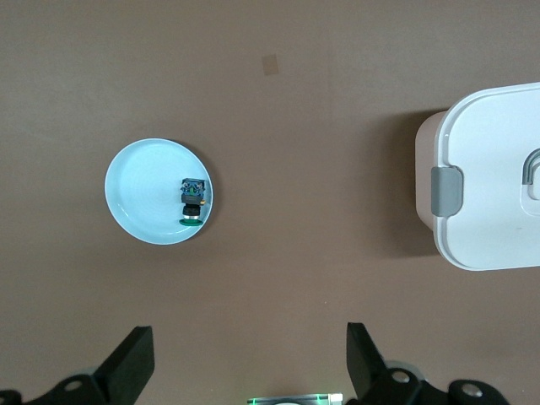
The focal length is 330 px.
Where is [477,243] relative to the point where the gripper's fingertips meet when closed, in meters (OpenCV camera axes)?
(0.279, -0.013, 0.261)

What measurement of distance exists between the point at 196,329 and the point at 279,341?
165mm

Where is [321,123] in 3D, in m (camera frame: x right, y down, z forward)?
(0.080, -0.137, 0.542)

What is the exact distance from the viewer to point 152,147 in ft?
1.807

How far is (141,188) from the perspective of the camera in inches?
22.43

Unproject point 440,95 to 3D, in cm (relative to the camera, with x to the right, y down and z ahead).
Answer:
(27.4, -18.0, 52.9)

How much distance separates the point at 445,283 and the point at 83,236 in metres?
0.678

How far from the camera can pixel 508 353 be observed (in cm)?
64.1

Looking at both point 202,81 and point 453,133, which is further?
point 202,81

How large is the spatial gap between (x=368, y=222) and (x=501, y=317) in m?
0.330

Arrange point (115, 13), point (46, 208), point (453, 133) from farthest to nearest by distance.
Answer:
point (46, 208) > point (115, 13) > point (453, 133)

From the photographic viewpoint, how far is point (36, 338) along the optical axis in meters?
0.648

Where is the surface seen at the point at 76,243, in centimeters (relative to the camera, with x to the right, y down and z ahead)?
(-36.2, 6.9, 59.9)

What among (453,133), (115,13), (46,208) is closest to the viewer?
(453,133)

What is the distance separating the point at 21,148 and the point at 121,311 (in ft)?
1.123

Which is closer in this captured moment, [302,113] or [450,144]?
[450,144]

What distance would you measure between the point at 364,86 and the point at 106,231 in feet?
1.692

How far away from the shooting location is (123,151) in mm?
538

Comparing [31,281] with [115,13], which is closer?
[115,13]

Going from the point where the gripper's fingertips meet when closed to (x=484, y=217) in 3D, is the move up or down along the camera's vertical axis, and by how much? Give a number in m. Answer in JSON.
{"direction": "up", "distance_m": 0.048}

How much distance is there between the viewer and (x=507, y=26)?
50.3 centimetres

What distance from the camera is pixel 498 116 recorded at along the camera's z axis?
0.388m

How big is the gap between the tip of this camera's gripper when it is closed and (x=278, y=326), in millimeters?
499

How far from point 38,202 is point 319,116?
20.44 inches

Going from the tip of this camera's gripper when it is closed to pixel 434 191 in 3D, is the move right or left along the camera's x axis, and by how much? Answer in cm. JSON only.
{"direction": "right", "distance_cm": 21.8}

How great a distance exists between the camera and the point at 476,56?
20.24 inches

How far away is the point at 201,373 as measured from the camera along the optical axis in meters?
0.661
